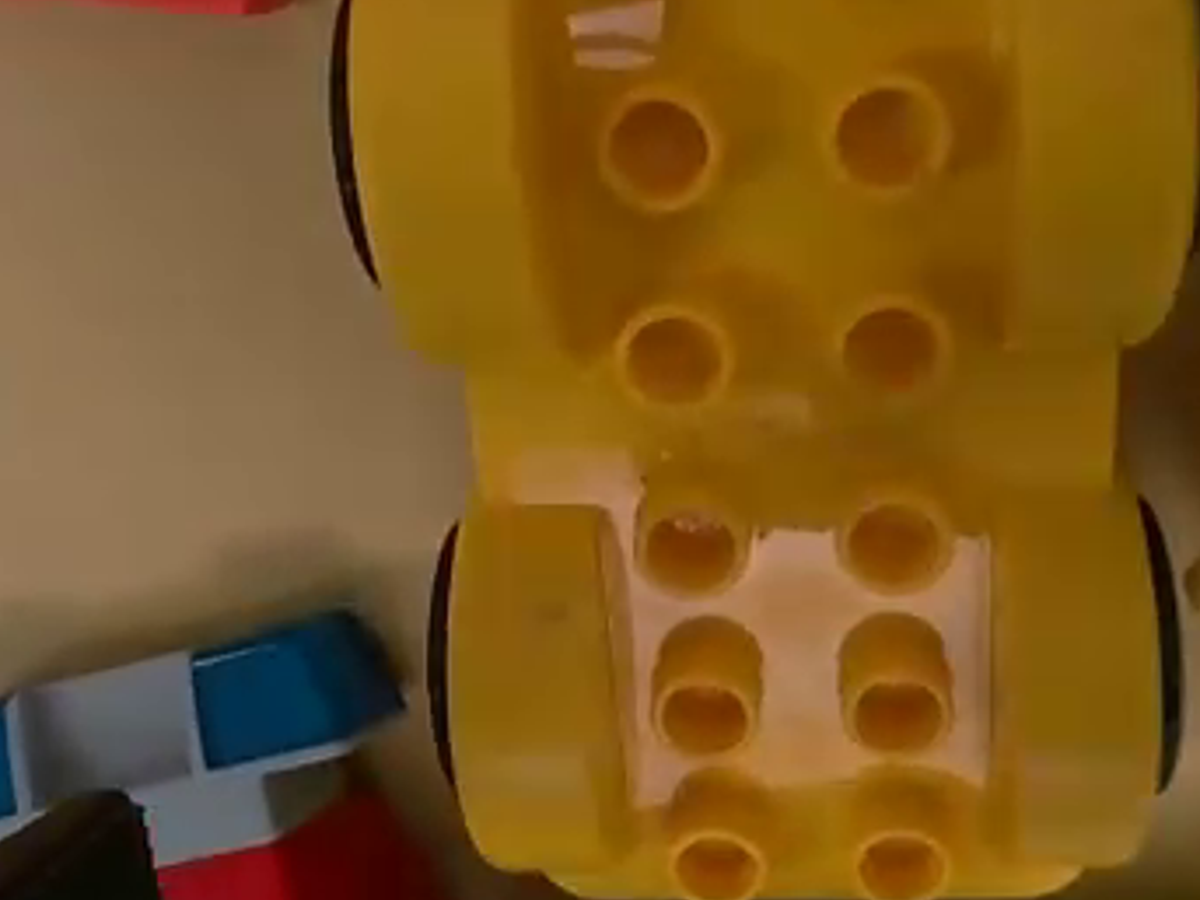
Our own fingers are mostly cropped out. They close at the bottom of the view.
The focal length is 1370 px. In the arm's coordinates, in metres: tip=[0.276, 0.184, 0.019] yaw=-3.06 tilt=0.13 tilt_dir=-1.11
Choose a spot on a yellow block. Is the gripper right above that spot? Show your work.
Yellow block: pixel (778, 103)
Going straight down, the gripper lands at: (737, 691)
Offset right in the image ≈ 0.002 m
Offset up in the image ≈ 0.049 m
Image right, in the arm's axes = (cos(yaw), sin(yaw)) = (cos(-3.06), sin(-3.06)) = (-0.997, -0.082)
Image up, in the arm's axes = (-sin(yaw), cos(yaw)) = (0.082, -0.997)
Move = offset right * image right + offset up * image up = 0.002 * (-0.997, -0.082) + 0.049 * (0.082, -0.997) = (0.002, -0.049) m
Goal = tip + move = (0.276, 0.184) + (0.002, -0.049) = (0.278, 0.135) m
Length of the move = sqrt(0.002^2 + (-0.049)^2) = 0.049 m
Lined up (within 0.02 m)? 0.049 >= 0.02, so no
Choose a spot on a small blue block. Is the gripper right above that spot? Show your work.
Small blue block: pixel (306, 684)
Going straight down, the gripper lands at: (737, 691)
Offset right in the image ≈ -0.043 m
Offset up in the image ≈ -0.009 m
Image right, in the arm's axes = (cos(yaw), sin(yaw)) = (cos(-3.06), sin(-3.06)) = (-0.997, -0.082)
Image up, in the arm's axes = (-sin(yaw), cos(yaw)) = (0.082, -0.997)
Move = offset right * image right + offset up * image up = -0.043 * (-0.997, -0.082) + (-0.009) * (0.082, -0.997) = (0.042, 0.012) m
Goal = tip + move = (0.276, 0.184) + (0.042, 0.012) = (0.318, 0.196) m
Length of the move = sqrt(0.042^2 + 0.012^2) = 0.044 m
Lined up (within 0.02 m)? 0.044 >= 0.02, so no
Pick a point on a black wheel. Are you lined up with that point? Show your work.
Black wheel: pixel (344, 113)
Going straight down, the gripper lands at: (737, 691)
Offset right in the image ≈ -0.029 m
Offset up in the image ≈ 0.049 m
Image right, in the arm's axes = (cos(yaw), sin(yaw)) = (cos(-3.06), sin(-3.06)) = (-0.997, -0.082)
Image up, in the arm's axes = (-sin(yaw), cos(yaw)) = (0.082, -0.997)
Move = offset right * image right + offset up * image up = -0.029 * (-0.997, -0.082) + 0.049 * (0.082, -0.997) = (0.033, -0.046) m
Goal = tip + move = (0.276, 0.184) + (0.033, -0.046) = (0.309, 0.138) m
Length of the move = sqrt(0.033^2 + (-0.046)^2) = 0.057 m
Lined up (within 0.02 m)? 0.057 >= 0.02, so no
